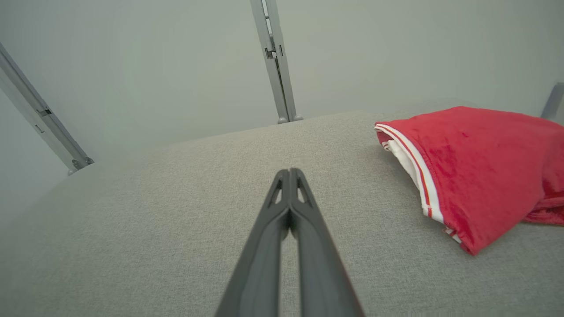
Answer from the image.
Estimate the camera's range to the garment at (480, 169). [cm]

Roughly 22.4 centimetres.

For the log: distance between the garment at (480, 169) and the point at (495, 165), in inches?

It comes to 0.6 inches.

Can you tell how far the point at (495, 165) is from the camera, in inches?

Its depth is about 8.7 inches.

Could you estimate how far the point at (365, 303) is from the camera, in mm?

I'd say 195 millimetres.

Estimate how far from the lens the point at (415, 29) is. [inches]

Looks like 27.0 inches.

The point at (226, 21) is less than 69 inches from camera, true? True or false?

True

